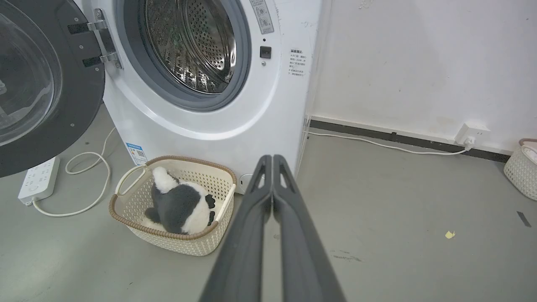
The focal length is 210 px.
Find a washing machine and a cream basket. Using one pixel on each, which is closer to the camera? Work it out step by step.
Washing machine: at (196, 66), depth ≈ 74.2 cm
Cream basket: at (198, 171), depth ≈ 64.7 cm
Comparison: 64.7 < 74.2
Closer to the camera: cream basket
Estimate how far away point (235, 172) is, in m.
0.624
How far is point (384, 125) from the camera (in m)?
0.953
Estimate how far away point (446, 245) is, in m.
0.591
